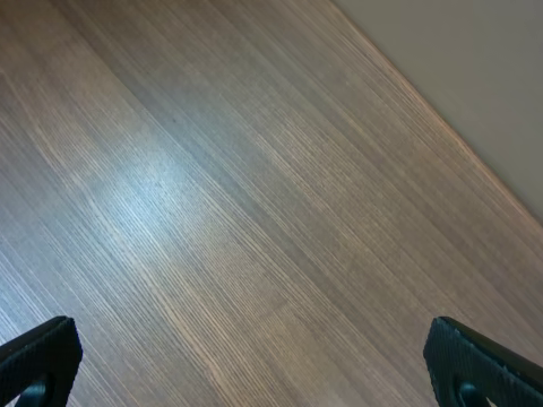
The estimated depth of the surface at (434, 256) from the camera is 398 millimetres.
The estimated depth of the surface at (502, 94) from the camera is 376 millimetres.
The estimated depth of the surface at (493, 175) from the camera is 436 millimetres.
